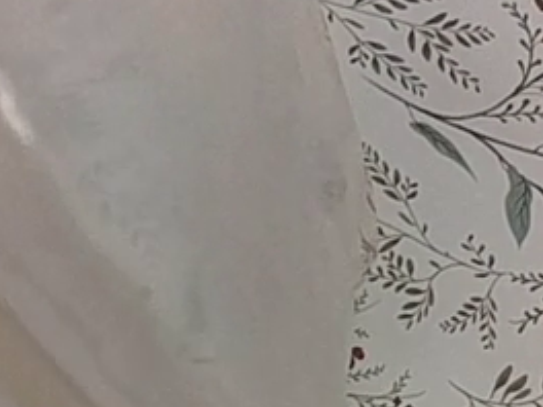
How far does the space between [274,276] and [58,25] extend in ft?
0.470

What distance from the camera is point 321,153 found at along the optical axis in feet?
1.025

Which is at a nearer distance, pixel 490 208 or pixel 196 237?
pixel 196 237

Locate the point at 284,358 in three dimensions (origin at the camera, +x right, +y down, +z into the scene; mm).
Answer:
(5, 64, 286)

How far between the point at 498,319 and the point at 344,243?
8.3 cm

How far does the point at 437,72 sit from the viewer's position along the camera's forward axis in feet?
1.120

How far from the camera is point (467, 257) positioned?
1.048 feet

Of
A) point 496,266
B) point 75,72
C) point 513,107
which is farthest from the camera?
point 513,107

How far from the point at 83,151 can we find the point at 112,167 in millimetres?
14

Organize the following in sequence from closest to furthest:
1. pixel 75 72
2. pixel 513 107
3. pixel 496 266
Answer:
pixel 75 72 → pixel 496 266 → pixel 513 107

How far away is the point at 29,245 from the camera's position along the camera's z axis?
0.274 meters

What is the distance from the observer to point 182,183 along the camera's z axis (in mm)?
290

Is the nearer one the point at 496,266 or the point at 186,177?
the point at 186,177

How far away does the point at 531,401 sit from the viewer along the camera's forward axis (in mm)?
307

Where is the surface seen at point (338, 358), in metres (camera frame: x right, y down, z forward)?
(0.029, 0.067, 0.296)

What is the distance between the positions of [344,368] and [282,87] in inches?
5.02

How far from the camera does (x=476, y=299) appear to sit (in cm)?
31.5

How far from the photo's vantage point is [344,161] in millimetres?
317

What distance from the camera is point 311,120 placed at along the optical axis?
314mm

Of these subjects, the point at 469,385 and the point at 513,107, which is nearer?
the point at 469,385

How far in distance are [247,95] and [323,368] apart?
0.402 ft

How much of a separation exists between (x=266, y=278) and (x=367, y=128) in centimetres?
9.0

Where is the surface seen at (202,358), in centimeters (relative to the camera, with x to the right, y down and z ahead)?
(-2.8, 6.2, 27.6)
